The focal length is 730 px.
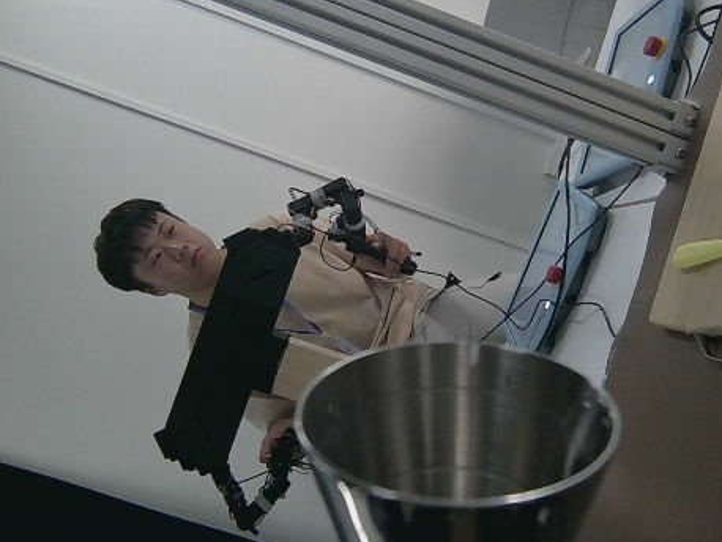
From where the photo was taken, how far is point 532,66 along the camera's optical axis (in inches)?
26.40

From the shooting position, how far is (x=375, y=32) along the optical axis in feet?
2.155

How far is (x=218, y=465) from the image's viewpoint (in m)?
1.286

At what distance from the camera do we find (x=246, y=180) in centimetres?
260.0

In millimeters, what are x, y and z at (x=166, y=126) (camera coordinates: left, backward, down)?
(677, -2574, -503)

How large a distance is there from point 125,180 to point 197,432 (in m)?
1.507

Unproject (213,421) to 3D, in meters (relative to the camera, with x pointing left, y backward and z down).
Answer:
(0.252, -1.275, 0.258)

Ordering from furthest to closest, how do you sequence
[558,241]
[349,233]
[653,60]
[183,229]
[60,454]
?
[60,454] → [183,229] → [349,233] → [558,241] → [653,60]

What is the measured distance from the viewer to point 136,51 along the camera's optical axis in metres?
2.569

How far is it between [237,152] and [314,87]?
363mm

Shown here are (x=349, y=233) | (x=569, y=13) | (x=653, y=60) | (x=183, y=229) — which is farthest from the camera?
(x=569, y=13)

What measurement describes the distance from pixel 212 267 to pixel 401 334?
0.491m

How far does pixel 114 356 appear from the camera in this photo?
2.521m

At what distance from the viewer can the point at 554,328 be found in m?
1.138

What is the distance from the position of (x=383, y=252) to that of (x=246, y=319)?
1.311 ft

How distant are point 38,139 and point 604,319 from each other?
215.7 centimetres

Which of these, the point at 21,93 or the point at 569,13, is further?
the point at 21,93

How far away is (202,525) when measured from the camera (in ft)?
8.153

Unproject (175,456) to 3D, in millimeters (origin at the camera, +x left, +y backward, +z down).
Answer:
(316, -1278, 317)

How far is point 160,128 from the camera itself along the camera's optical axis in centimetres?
257.2

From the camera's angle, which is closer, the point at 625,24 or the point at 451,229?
the point at 625,24

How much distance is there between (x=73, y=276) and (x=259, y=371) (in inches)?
58.45

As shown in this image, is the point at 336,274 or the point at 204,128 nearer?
the point at 336,274
